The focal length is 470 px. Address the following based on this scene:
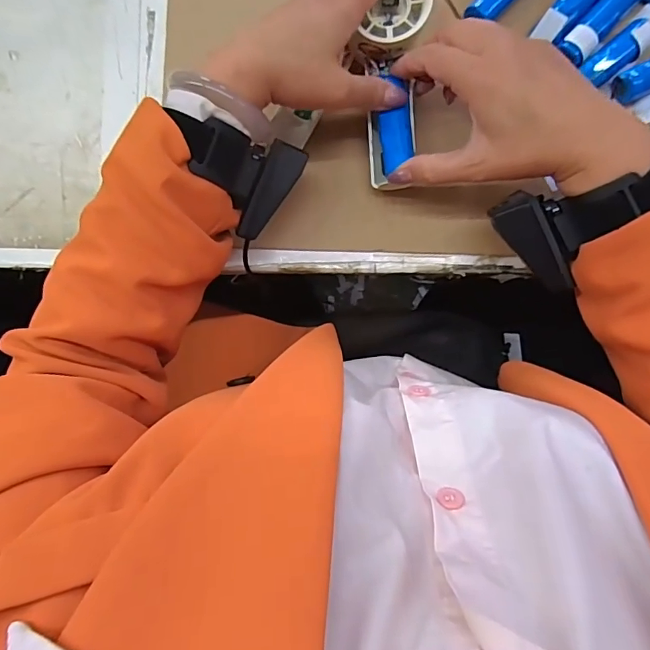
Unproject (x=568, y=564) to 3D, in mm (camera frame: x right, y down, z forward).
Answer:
(85, 84, 179)

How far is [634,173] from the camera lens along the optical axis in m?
0.27

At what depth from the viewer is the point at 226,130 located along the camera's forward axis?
0.27 meters

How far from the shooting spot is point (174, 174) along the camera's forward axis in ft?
0.84

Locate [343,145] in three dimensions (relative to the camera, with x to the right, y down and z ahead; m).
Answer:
(0.013, -0.142, 0.363)

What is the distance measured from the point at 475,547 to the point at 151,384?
0.649 feet

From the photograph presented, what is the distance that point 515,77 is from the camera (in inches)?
10.88

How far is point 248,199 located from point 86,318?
0.13 m

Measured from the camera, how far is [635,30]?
1.133 ft

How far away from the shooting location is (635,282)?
11.36 inches

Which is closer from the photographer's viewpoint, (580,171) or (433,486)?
(433,486)

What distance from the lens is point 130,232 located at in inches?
10.02

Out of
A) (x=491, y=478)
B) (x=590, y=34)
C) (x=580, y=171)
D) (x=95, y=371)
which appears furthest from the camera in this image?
(x=590, y=34)

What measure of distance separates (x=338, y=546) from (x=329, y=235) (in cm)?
23.7

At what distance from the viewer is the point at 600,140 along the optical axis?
28.0cm

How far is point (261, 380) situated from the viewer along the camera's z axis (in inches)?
10.22

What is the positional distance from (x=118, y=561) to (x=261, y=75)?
0.850ft

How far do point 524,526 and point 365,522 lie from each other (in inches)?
2.47

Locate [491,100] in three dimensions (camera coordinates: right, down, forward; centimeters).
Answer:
(9.8, -13.5, 28.2)

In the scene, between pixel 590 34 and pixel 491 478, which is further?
pixel 590 34

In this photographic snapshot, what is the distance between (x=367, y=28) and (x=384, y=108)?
57 millimetres

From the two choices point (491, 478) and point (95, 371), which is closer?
point (491, 478)

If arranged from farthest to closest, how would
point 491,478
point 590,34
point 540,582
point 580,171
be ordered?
point 590,34 > point 580,171 > point 491,478 > point 540,582
